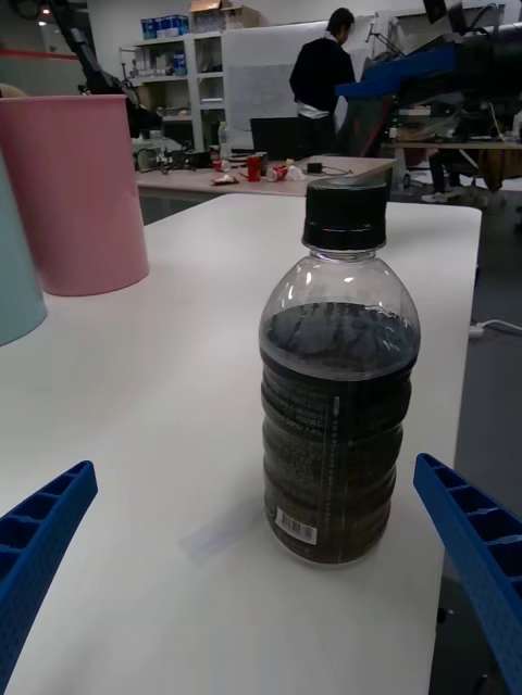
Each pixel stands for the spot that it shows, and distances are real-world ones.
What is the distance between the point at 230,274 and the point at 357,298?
455 mm

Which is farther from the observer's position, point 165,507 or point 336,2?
point 336,2

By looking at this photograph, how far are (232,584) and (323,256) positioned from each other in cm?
16.7

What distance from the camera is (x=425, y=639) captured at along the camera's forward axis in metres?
0.190

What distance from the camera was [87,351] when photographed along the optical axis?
1.405 feet

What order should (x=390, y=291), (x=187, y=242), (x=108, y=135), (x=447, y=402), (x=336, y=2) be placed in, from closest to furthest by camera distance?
(x=390, y=291), (x=447, y=402), (x=108, y=135), (x=187, y=242), (x=336, y=2)

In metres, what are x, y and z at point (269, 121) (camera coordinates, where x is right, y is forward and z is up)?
(0.056, 2.306, 1.246)

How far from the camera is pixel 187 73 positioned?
22.270 ft

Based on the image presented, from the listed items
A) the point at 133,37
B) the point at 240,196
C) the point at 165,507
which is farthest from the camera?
the point at 133,37

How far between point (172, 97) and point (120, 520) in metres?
8.384

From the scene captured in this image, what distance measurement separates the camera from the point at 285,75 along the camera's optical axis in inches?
219.38

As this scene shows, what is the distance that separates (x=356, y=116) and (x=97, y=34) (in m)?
6.874

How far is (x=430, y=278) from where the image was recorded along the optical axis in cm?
55.0

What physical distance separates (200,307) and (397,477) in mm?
310

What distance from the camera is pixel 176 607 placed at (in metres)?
0.205

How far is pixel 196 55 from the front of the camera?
661.6cm

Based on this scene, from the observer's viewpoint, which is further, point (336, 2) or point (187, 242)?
point (336, 2)

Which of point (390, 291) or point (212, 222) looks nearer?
point (390, 291)

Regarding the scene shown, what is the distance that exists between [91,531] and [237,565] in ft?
0.286

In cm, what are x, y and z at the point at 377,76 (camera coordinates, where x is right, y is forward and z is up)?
(14.8, 52.5, 34.0)

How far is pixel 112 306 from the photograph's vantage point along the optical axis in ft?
1.706

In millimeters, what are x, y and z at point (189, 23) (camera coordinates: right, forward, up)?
(-1050, 6427, 4977)

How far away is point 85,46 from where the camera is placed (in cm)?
85.1
